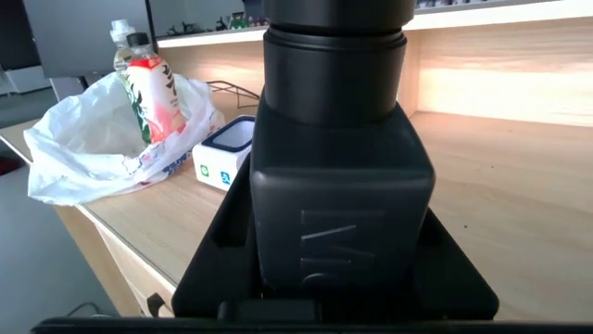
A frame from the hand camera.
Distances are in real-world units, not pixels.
Measured point to point, pixel (124, 217) and pixel (143, 75) are 217 millimetres apart.
In the real scene, pixel (370, 282) and pixel (551, 118) are separated by 533 millimetres, point to point.
Measured from the camera, the farther of pixel (124, 217) and pixel (370, 282) is pixel (124, 217).
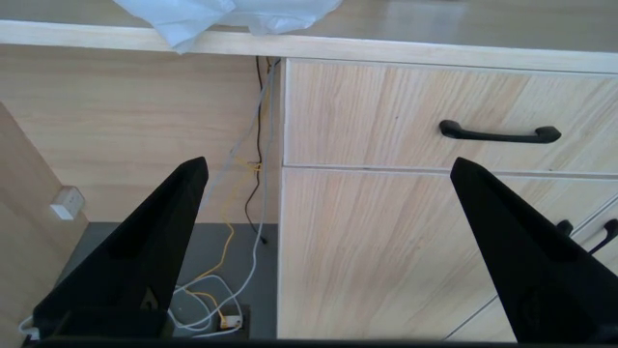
Measured point to point, pixel (523, 91) and the wooden drawer fronts at (386, 106) are 126 millimetres apart.
In the real scene, pixel (16, 129) and pixel (249, 56) are separated by 704 millimetres, point to point.
Measured from the camera, the farther of pixel (249, 56) and the wooden drawer fronts at (386, 106) is pixel (249, 56).
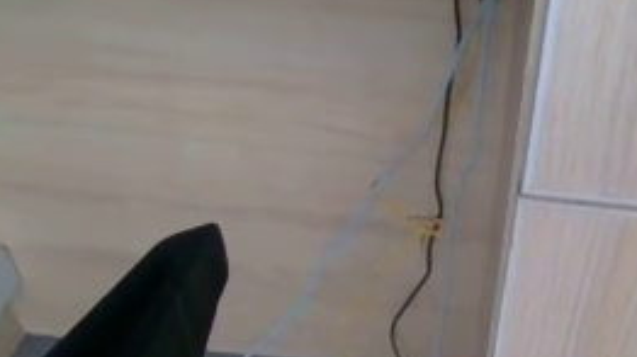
Measured point to point, pixel (453, 13) and pixel (596, 108) are 570 millimetres apart.
In the real scene, pixel (633, 71) and pixel (553, 350) are separated by 196 millimetres, point to point.
Measured from the camera, the farther of pixel (412, 234) and pixel (596, 108) is pixel (412, 234).
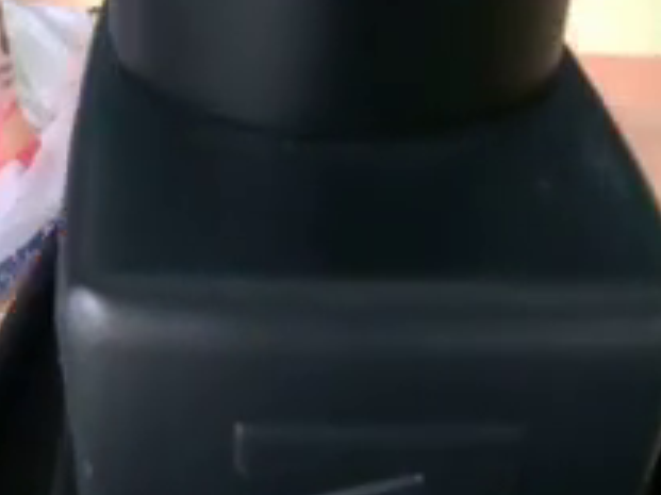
Measured point to point, pixel (403, 212) and pixel (129, 432) are 21 millimetres apart.
In the real scene, pixel (116, 43) and pixel (617, 193) are separated by 36 millimetres, point to point.
Measured from the camera, the farther of pixel (403, 212) and pixel (1, 68) is pixel (1, 68).
